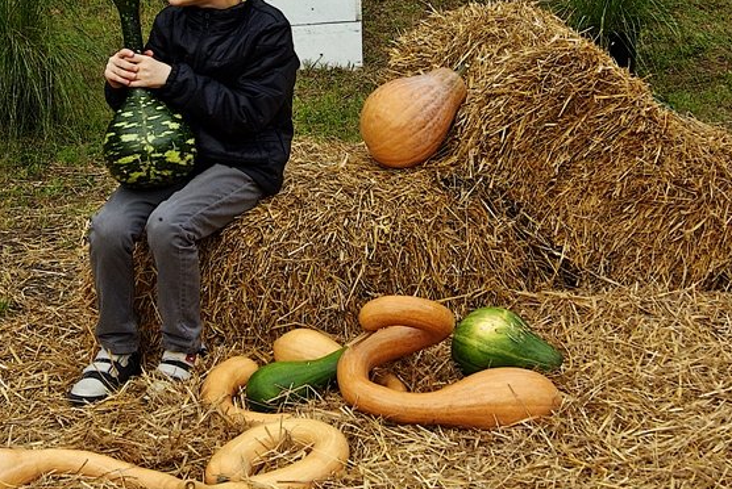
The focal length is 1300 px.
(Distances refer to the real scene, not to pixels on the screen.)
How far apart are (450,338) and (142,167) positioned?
1156 mm

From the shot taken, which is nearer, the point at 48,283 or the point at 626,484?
the point at 626,484

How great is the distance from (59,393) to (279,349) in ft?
2.36

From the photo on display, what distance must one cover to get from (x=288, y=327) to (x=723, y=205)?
163cm

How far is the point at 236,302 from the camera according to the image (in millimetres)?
4275

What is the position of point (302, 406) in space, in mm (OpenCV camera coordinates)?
(-188, 478, 3859)

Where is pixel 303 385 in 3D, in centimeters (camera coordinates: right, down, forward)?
(-19, 42, 389)

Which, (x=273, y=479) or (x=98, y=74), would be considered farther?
(x=98, y=74)

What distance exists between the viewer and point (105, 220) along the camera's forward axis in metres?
4.10

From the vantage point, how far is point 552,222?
4694mm

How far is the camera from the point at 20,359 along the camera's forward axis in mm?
4411

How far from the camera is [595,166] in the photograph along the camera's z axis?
15.5 feet

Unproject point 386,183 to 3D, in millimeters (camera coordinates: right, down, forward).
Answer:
(71, -212, 4521)

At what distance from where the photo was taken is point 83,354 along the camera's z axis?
4.39 metres

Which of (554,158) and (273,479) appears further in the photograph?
(554,158)

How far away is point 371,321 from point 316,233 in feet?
1.48

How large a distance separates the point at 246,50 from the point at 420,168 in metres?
0.83

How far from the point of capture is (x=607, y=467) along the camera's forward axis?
3.48 m

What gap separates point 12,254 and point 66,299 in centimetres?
56

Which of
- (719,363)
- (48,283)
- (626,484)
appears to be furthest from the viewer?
(48,283)

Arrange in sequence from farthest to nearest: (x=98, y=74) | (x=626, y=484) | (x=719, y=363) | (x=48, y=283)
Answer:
(x=98, y=74) > (x=48, y=283) > (x=719, y=363) > (x=626, y=484)

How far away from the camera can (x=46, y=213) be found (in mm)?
5686

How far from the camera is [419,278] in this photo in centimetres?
442
